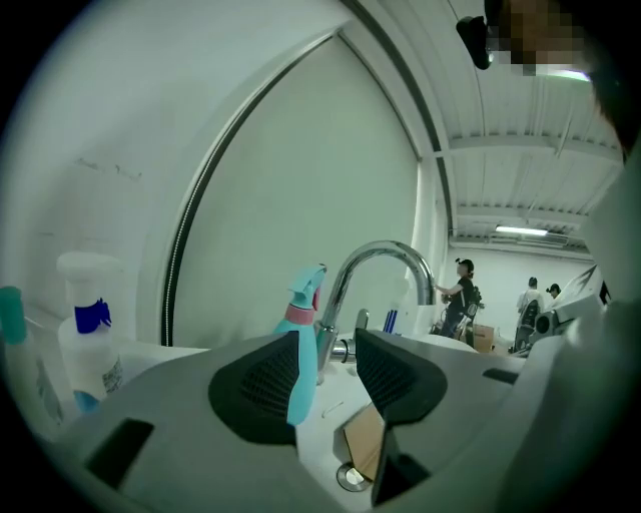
What distance is the point at (308, 359) from the camera at?
A. 3.3 centimetres
B. 15.1 centimetres
C. 7.1 centimetres
B
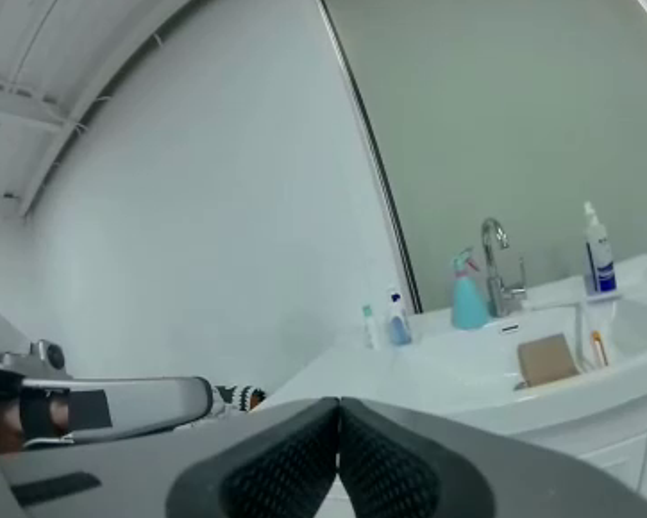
What distance is the point at (235, 84) from the camera at?
A. 108.2 centimetres
B. 55.7 centimetres
A
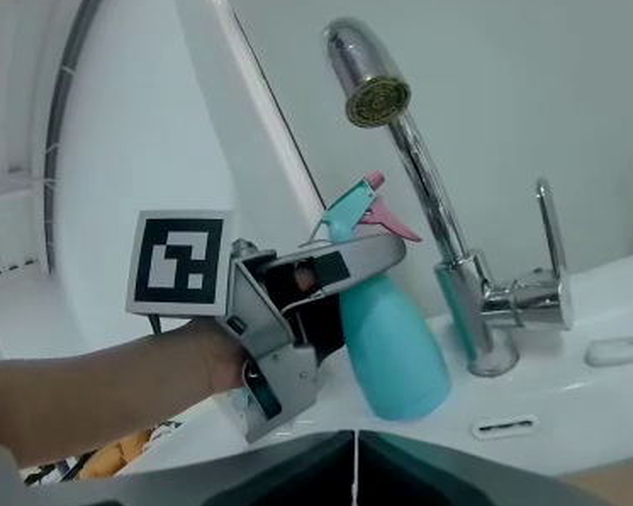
What distance is the point at (440, 185) from the camera at?
A. 18.8 centimetres
B. 8.9 centimetres
C. 12.9 centimetres
A
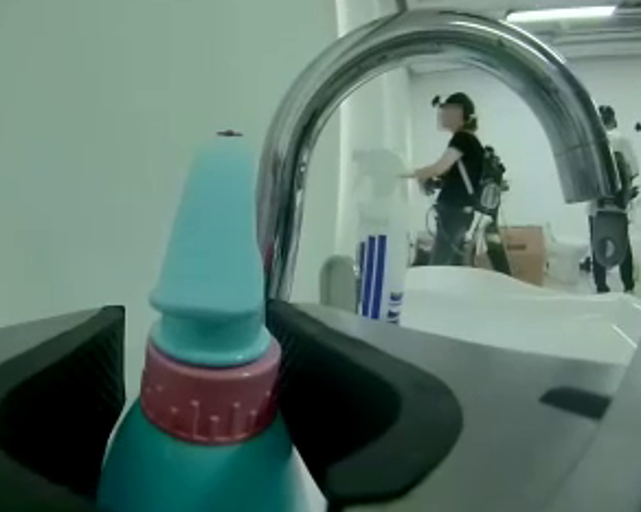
What distance is the point at (126, 141) from the camera at?
A. 23.2 centimetres
B. 33.8 centimetres
B
